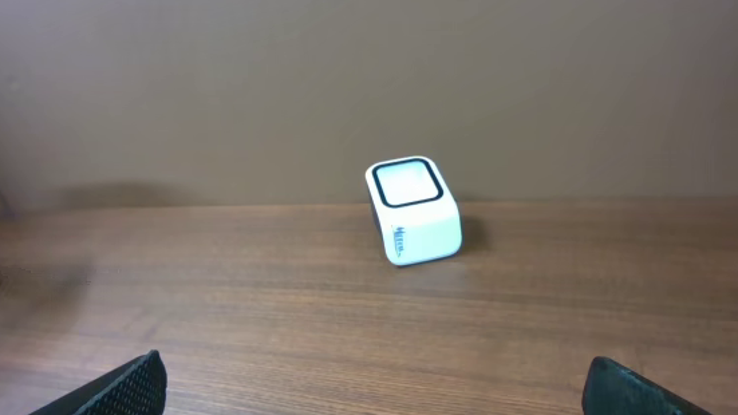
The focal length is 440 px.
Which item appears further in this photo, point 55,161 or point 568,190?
point 55,161

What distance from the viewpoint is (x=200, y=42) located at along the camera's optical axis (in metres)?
0.64

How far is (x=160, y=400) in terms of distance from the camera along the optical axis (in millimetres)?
93

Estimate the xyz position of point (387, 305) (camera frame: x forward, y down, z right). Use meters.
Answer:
(0.432, 0.099, 0.019)

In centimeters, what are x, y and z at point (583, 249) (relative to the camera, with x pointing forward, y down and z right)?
(47.3, 4.7, 23.6)

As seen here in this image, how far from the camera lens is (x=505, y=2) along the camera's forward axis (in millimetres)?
509

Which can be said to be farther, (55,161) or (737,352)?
(55,161)

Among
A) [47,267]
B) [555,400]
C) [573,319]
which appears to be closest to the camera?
[555,400]

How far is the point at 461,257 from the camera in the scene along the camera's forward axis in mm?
495

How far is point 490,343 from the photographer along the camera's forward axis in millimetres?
363

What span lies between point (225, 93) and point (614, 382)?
2.208ft

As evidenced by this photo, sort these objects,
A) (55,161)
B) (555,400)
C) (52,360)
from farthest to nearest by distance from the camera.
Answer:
(55,161) > (52,360) > (555,400)

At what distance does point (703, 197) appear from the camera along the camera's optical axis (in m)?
0.54

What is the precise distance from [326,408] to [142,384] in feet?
0.88

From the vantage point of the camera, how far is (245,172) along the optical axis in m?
0.72

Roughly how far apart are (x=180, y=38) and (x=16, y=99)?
39.0 centimetres

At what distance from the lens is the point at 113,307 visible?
0.51 meters

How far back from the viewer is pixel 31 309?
1.731ft

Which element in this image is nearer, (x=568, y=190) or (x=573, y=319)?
(x=573, y=319)

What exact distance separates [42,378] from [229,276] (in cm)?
20.2

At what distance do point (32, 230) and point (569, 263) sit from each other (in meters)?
0.89

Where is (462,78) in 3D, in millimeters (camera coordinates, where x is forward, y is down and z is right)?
(561, -166, 121)

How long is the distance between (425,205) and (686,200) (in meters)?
0.34
